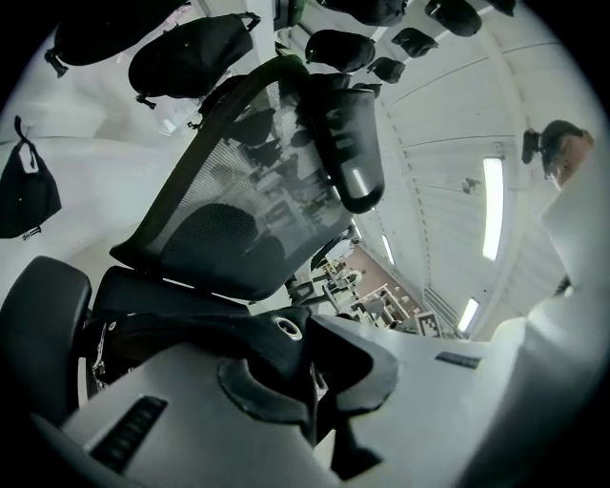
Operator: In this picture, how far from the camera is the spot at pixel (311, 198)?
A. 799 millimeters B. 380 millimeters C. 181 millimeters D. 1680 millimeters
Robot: B
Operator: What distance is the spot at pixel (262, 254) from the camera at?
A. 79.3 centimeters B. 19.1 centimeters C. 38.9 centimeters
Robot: C
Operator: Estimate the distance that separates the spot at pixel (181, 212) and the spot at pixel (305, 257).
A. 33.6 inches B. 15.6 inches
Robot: B
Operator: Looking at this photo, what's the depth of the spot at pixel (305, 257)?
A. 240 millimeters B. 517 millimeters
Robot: B
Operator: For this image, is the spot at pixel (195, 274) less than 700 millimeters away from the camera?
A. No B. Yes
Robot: B
